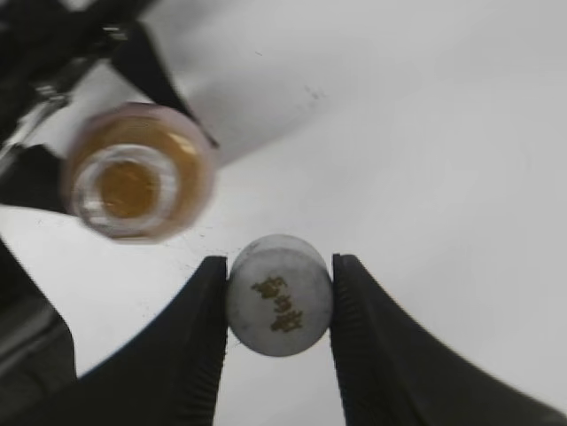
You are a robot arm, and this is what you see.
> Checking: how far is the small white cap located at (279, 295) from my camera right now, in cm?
11.2
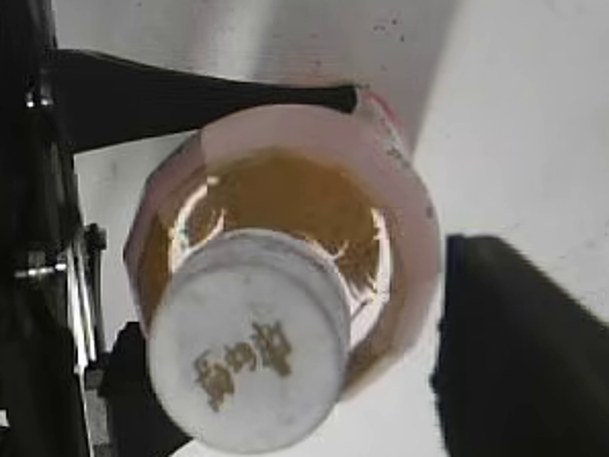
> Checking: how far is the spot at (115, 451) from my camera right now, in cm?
25.0
